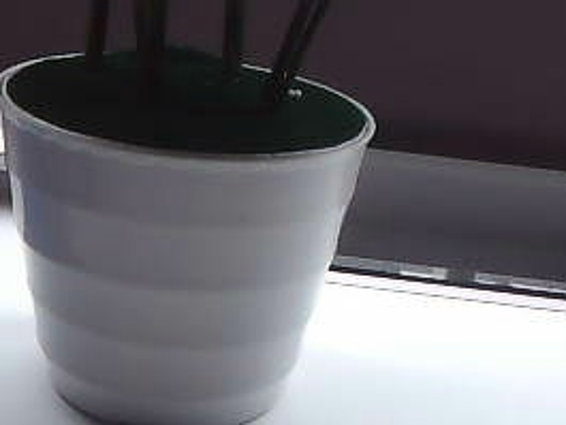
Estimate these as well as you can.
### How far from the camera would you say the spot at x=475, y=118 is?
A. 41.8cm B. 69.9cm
B

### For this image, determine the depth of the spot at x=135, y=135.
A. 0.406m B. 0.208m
A

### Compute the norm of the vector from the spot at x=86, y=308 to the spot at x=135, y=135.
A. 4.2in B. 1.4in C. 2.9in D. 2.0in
C

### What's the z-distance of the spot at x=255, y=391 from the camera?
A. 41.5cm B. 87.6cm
A

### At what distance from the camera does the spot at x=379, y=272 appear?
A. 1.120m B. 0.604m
B

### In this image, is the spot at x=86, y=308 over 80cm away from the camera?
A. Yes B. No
B

